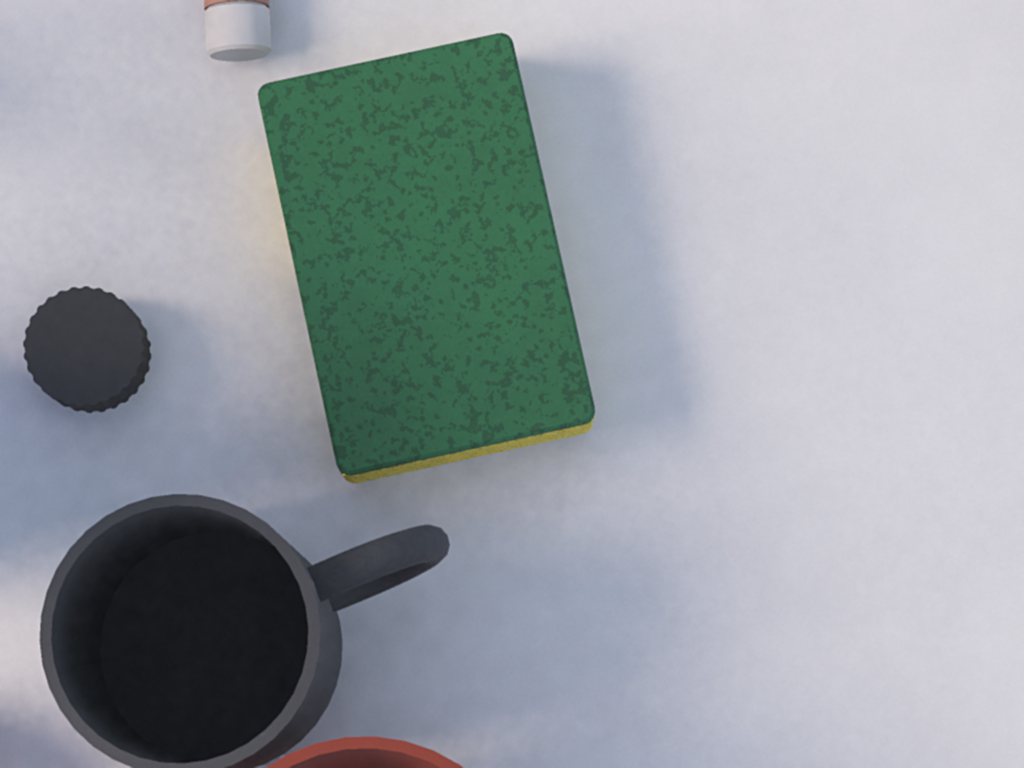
Prompt: Range to the cap seen at (87, 349)? Give it in centimeters.
Response: 90.5 centimetres

Prompt: The cap seen at (87, 349) and the sponge seen at (426, 258): distance? Give it in centimeters.
Response: 9.9 centimetres

Prompt: What's the distance from my viewpoint to the spot at pixel (298, 668)? Give it in centimeters.
Response: 90.9 centimetres

Prompt: What distance separates the mug seen at (206, 630) from the spot at pixel (377, 204)? Give it in centimeters.
Response: 13.0 centimetres

Prompt: The spot at pixel (245, 514) and the spot at pixel (183, 588): distance? Give it in centimeters.
Response: 9.9 centimetres

